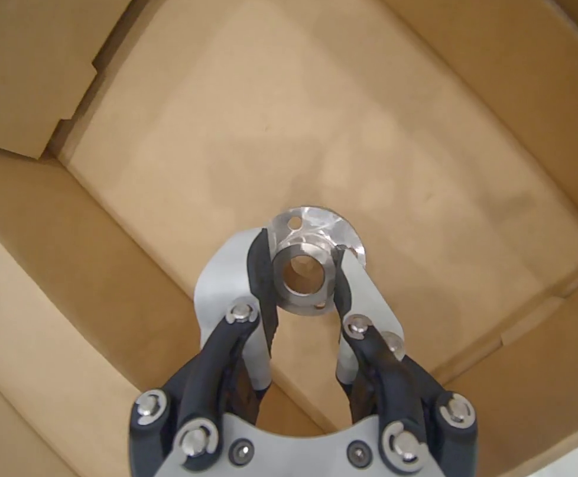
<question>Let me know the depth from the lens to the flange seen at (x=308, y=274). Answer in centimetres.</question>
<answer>approximately 14.0 centimetres</answer>
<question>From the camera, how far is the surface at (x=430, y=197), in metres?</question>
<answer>approximately 0.147 metres</answer>
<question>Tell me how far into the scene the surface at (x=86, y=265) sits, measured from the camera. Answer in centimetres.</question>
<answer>approximately 14.1 centimetres</answer>
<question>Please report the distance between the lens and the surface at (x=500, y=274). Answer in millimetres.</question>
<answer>approximately 147 millimetres</answer>
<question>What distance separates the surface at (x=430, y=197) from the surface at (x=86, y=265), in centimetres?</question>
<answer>approximately 18.2 centimetres</answer>
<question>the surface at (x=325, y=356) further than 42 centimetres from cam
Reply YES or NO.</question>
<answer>NO</answer>
